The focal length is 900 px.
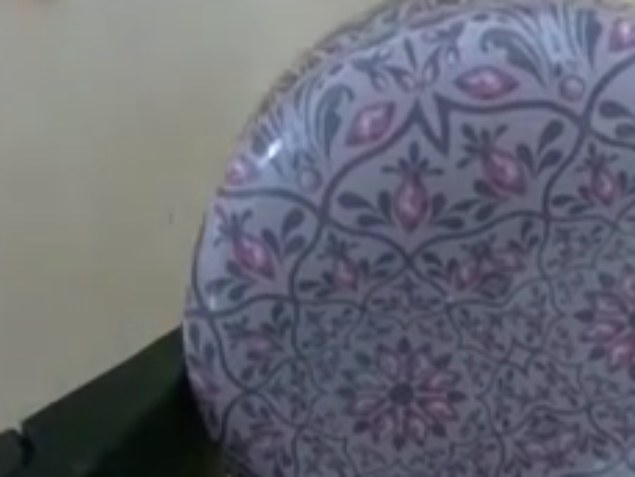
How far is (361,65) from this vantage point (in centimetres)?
7.8

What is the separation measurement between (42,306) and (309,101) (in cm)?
12.3

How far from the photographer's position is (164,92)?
186 mm

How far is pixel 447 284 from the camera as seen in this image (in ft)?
0.262

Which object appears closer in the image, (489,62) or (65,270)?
(489,62)

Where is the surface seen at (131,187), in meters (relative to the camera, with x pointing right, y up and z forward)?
(-0.037, 0.011, 0.186)

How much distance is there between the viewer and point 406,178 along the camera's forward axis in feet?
0.256

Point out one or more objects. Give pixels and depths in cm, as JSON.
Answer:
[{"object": "round pink-patterned holder", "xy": [519, 292], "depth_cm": 7.9}]

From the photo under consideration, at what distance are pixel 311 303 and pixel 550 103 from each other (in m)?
0.027

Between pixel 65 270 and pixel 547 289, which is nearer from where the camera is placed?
pixel 547 289

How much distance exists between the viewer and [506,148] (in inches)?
3.01

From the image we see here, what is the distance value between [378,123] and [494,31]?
0.042 feet

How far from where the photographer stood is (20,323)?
18.6 centimetres

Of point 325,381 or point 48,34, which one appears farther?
point 48,34

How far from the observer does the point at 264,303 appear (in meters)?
0.082

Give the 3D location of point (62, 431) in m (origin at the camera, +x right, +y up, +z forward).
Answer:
(-0.021, -0.016, 0.078)

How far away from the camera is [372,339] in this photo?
82mm
